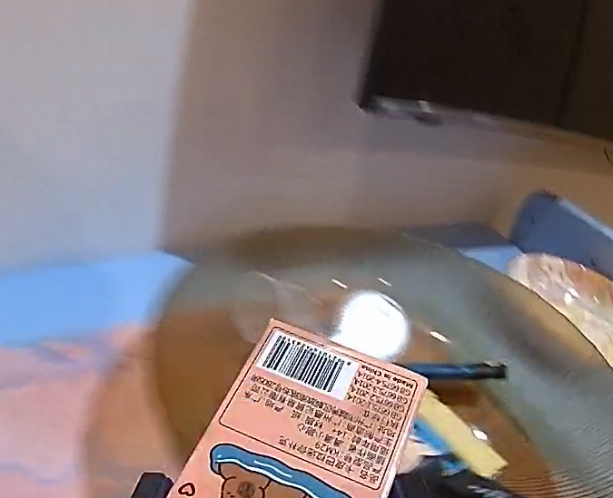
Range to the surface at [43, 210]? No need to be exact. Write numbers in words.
Thirty-eight centimetres
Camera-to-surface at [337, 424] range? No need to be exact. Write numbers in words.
Twelve centimetres
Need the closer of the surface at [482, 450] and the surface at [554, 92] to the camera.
The surface at [482, 450]
